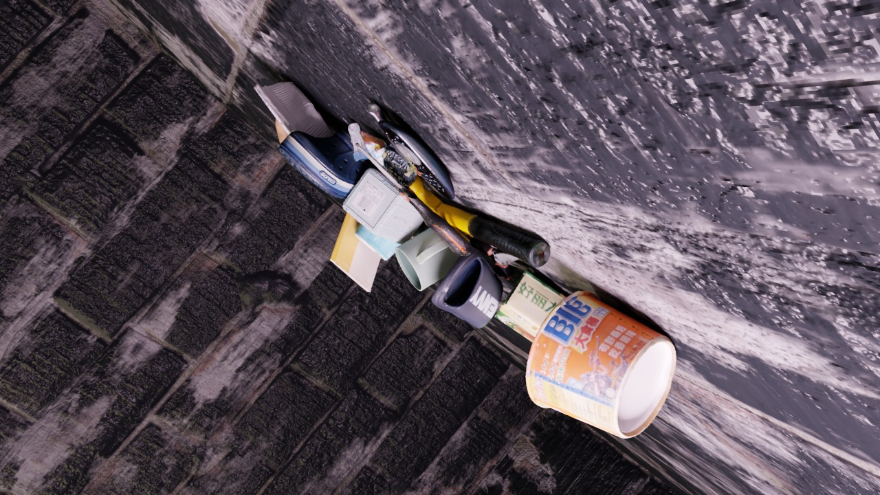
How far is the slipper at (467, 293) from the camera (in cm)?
103.1
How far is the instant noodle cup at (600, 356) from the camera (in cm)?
72.1
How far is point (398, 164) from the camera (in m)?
0.867
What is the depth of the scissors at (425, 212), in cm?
90.0
